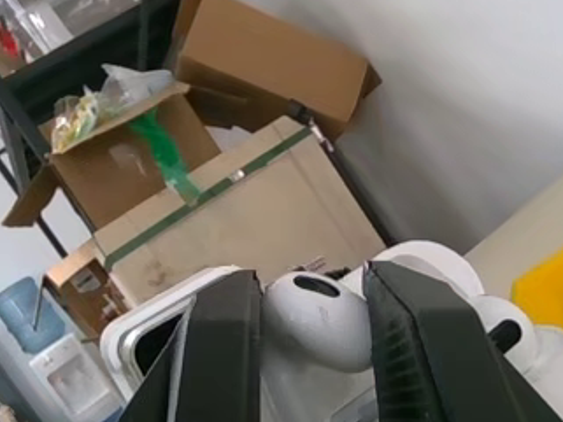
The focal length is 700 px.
Prompt: Of the two, the point at [20, 44] and the point at [127, 284], which one is farther back?
Response: point at [20, 44]

Prompt: What is the direct line distance between the point at [148, 149] and the point at [330, 153] in meters?
Response: 0.263

Prompt: Do you think the point at [448, 354] or the point at [148, 149] is closer to the camera?
Response: point at [448, 354]

Prompt: Seen from the camera, which is farther off, the point at [330, 153] or the point at [423, 386]?
Response: point at [330, 153]

Prompt: How far is the point at [206, 260] from me, looking through this camera in meters?
Response: 0.965

Prompt: Estimate the distance that separates the point at [206, 260] and the point at [20, 44]. [meters]
Response: 0.732

Prompt: How far is the point at [423, 386] away from the point at [448, 354] in meters?
Response: 0.004

